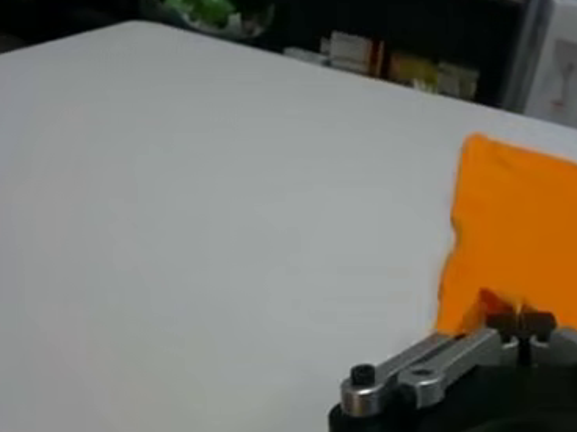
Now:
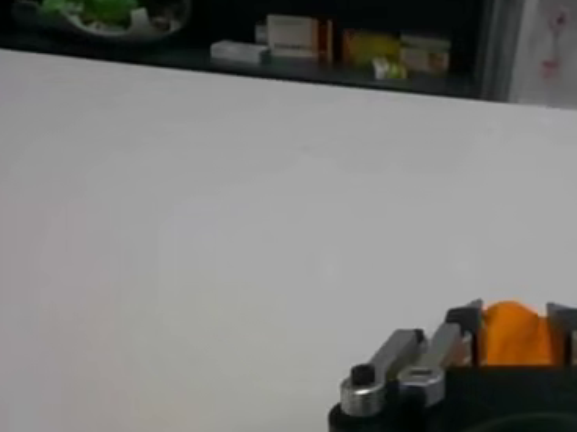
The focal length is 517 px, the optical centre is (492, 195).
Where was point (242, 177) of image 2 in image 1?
[337, 119]
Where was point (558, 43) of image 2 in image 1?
[567, 86]
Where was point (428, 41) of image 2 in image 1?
[461, 70]
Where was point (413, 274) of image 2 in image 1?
[419, 171]
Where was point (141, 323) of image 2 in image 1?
[298, 162]
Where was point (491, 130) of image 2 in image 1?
[479, 122]
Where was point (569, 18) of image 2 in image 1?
out of view
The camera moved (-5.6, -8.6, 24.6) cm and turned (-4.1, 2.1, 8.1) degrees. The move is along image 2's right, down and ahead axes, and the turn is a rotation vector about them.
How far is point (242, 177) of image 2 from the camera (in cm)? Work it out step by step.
In image 1: (337, 119)
Lens distortion: small
Without the rotation = (337, 119) rotated by (4.1, -2.1, -8.1) degrees = (302, 104)
Disparity in y = 104 − 177 = -73 px
Pixels from centre = 104 − 195 = -91 px
Depth = (focal length × move down − pixels from centre × move ahead) / disparity = (517 × (-8.6) − (-91) × 24.6) / (-73) = (-4446.2 − (-2238.6)) / (-73) = -2207.6 / (-73) = 30.2 cm
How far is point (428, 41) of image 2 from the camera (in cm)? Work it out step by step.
In image 1: (461, 70)
Lens distortion: small
Without the rotation = (461, 70) rotated by (4.1, -2.1, -8.1) degrees = (421, 37)
Disparity in x = 421 − 428 = -7 px, too small to triangulate
Depth ≈ 152.4 cm
